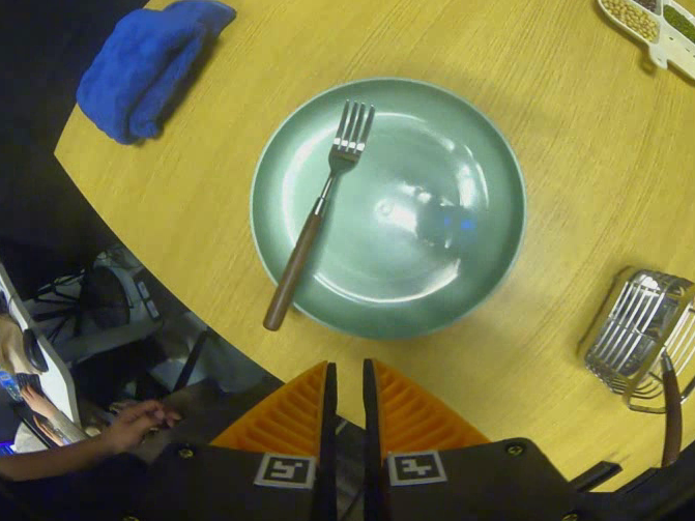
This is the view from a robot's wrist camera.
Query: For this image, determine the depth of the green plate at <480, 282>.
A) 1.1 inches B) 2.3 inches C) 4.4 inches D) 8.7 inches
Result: D)
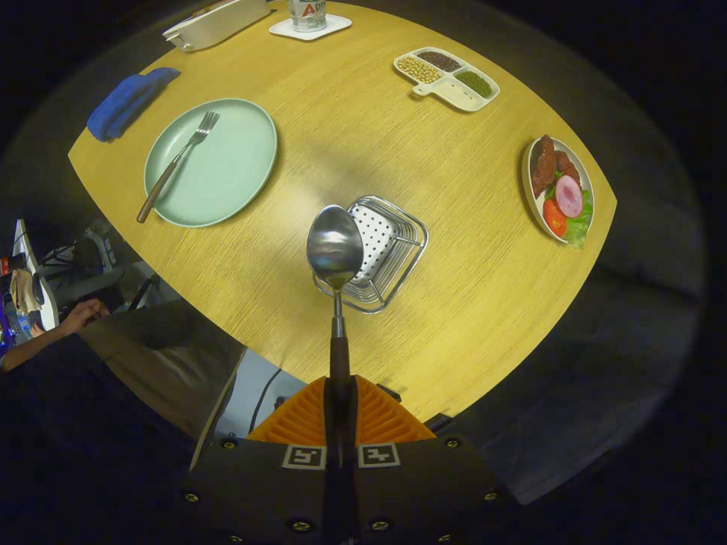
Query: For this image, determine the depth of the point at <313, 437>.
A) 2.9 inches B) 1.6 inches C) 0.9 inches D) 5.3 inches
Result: A)
